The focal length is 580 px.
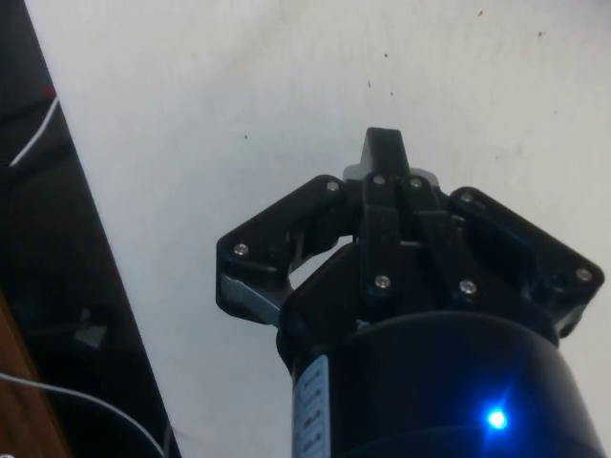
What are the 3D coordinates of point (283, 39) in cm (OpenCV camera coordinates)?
(-1.9, -15.7, 46.0)

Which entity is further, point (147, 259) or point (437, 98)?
point (147, 259)

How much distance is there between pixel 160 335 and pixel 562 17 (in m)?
0.477

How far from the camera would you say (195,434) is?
0.686m

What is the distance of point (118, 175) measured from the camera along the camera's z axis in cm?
54.8

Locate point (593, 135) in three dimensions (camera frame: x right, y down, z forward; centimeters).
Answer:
(21.6, -7.8, 44.2)

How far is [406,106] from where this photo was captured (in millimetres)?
462

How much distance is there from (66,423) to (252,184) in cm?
51.2

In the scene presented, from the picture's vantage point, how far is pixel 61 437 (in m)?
0.795

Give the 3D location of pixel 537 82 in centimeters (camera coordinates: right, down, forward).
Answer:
(17.0, -11.6, 43.4)

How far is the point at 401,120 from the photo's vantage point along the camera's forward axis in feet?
1.536

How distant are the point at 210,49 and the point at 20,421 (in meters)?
0.597

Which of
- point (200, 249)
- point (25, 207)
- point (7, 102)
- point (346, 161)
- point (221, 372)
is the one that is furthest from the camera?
point (25, 207)

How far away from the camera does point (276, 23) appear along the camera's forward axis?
45.6 cm

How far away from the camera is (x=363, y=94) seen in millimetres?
466

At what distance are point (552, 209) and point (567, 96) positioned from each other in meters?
0.091

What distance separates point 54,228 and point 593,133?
1536 mm

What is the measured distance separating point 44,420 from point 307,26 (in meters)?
0.632

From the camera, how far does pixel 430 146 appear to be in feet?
1.551

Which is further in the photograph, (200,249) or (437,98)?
(200,249)

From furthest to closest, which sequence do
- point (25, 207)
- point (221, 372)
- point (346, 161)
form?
1. point (25, 207)
2. point (221, 372)
3. point (346, 161)

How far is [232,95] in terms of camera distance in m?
0.490

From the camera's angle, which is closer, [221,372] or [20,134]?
[221,372]
